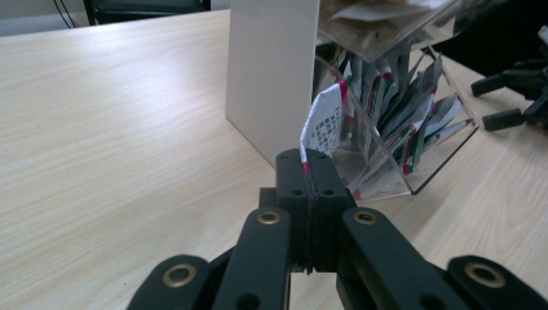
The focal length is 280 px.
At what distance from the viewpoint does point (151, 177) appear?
0.243 metres

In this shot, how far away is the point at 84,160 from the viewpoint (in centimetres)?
24.1

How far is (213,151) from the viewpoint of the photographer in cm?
27.5

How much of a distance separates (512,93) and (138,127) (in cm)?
60.0

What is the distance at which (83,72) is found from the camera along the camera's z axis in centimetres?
31.9

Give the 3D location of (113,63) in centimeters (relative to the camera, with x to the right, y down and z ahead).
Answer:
(-19.7, -11.2, 34.0)

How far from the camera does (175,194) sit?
0.236m

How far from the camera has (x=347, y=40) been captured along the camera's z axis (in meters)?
0.168

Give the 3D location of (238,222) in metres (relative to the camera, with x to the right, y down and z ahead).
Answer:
(-0.029, 0.055, 0.228)

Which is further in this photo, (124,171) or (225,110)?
(225,110)

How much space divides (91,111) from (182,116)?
0.089 metres

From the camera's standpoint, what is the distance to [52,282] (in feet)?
0.578

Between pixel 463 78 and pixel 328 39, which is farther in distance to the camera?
pixel 463 78

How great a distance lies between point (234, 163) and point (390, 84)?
15.2 cm

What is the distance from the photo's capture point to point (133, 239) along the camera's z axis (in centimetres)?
20.4

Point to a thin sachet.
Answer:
(326, 120)

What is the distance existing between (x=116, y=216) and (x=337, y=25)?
207mm
